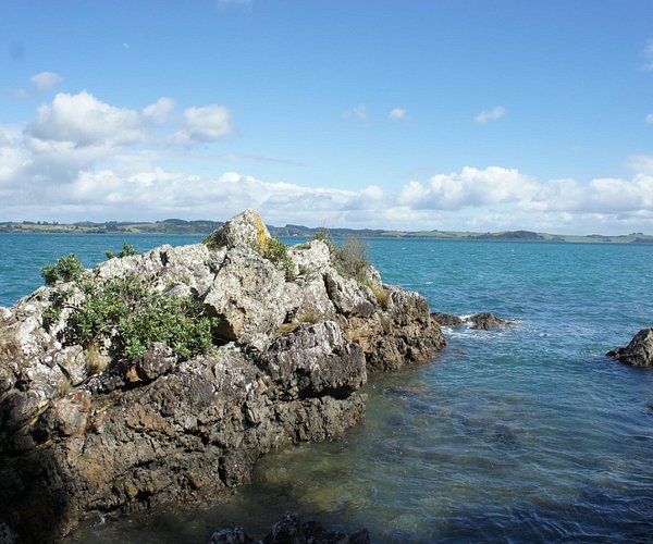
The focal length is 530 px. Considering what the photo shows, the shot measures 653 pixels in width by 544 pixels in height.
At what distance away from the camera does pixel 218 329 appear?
1897 cm

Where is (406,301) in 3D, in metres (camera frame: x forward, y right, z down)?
(31.73, 4.82, 1.80)

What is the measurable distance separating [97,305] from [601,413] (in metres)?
20.8

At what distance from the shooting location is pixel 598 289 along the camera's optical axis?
69.7 meters

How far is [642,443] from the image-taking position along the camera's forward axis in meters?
19.5

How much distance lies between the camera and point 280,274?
23469 mm

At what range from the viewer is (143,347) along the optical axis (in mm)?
16625

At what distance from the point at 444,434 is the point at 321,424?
479cm

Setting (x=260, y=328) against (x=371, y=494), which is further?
(x=260, y=328)

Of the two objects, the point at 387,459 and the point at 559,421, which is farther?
the point at 559,421

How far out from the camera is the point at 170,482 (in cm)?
1515

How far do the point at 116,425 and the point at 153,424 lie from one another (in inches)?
39.4

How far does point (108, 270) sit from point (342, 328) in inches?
453

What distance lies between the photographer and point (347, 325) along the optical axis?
2711 centimetres

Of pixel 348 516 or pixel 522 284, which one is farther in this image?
pixel 522 284

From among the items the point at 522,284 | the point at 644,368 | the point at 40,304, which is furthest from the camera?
the point at 522,284

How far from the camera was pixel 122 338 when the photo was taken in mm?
17734

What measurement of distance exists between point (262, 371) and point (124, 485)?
17.8 ft

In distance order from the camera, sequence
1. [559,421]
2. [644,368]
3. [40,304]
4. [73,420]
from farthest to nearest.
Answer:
[644,368] > [559,421] > [40,304] > [73,420]

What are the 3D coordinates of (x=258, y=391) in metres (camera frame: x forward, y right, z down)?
(17.59, -2.27, 3.98)

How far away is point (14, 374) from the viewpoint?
15.5 meters

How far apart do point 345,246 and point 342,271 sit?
16.6ft

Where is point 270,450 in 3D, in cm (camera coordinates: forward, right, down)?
(1769, -188, 601)
